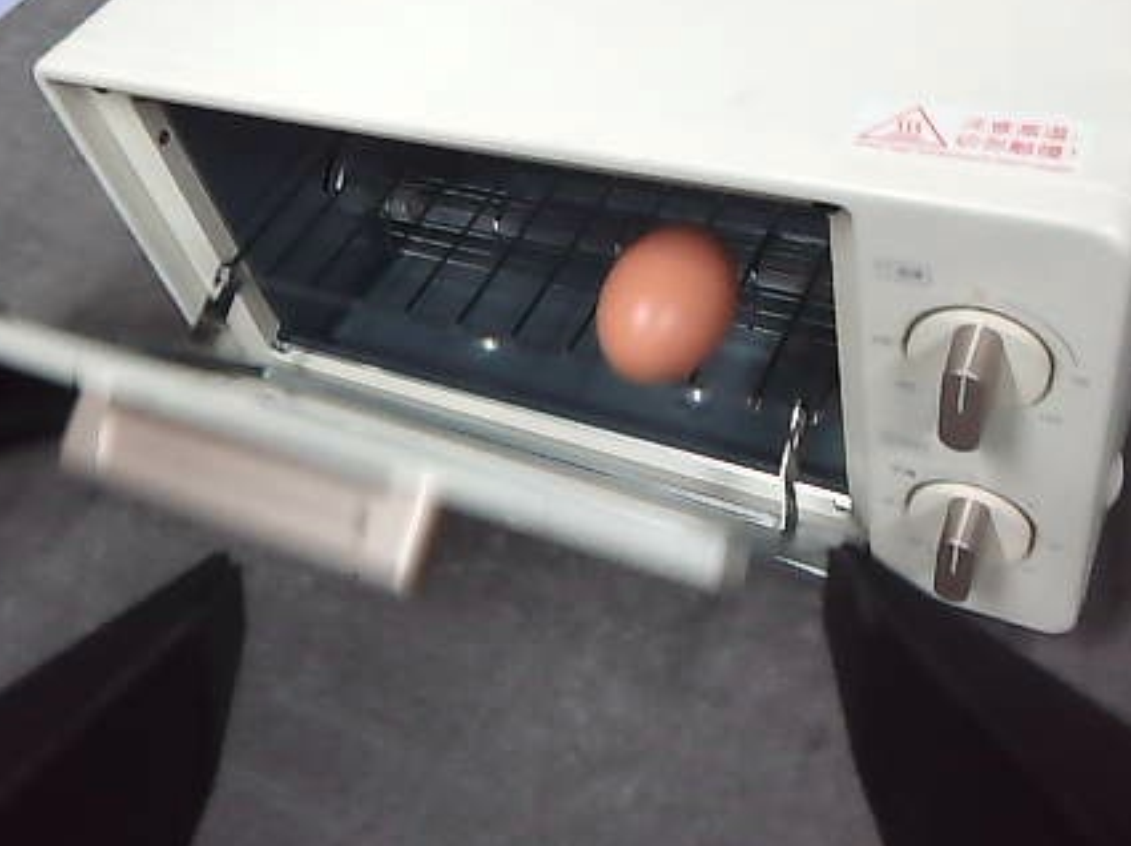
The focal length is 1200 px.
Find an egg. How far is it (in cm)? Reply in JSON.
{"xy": [669, 301], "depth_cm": 39.0}
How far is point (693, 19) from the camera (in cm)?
35.2
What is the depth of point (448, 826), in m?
0.410
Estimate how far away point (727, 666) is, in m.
0.429
